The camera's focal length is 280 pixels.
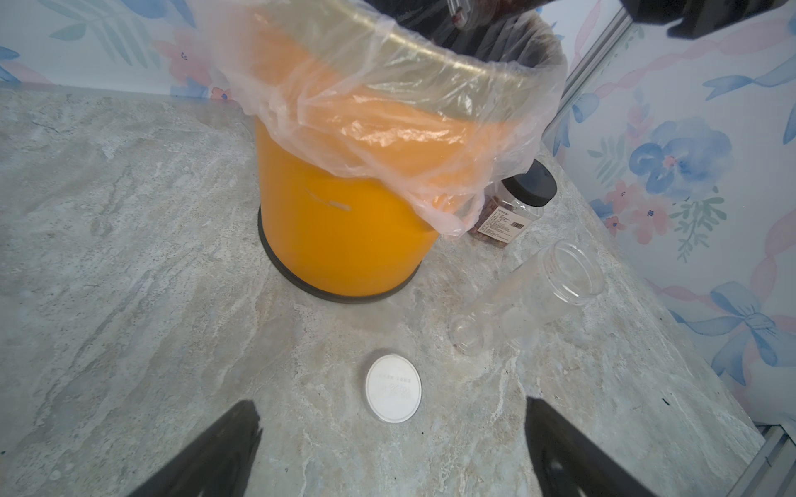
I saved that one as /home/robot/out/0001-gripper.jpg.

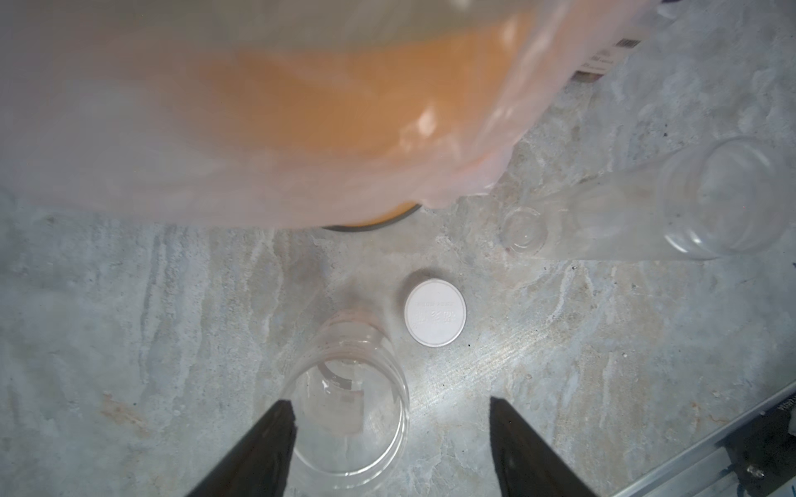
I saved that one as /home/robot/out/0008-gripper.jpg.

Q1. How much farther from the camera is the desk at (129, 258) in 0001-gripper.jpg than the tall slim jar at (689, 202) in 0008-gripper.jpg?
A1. 159 mm

